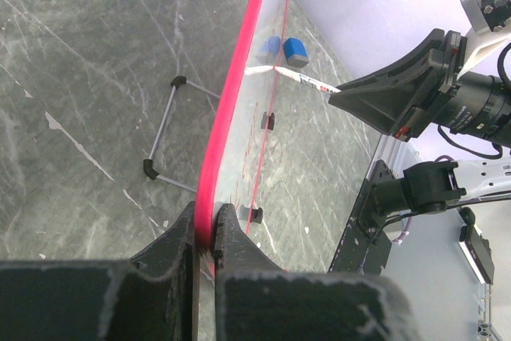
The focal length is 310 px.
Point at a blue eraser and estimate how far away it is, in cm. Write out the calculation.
Position in the image: (294, 50)
Opposite edges: (290, 37), (300, 68)
Size in the image = √((300 − 290)² + (68 − 37)²) = 33 px
Actual size ≈ 6.0 cm
Distance = focal length × actual size ÷ size in the image = 310 × 6.0 ÷ 33 = 56.4 cm
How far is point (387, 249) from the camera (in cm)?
60.6
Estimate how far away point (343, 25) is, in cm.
71.6
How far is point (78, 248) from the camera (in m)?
0.303
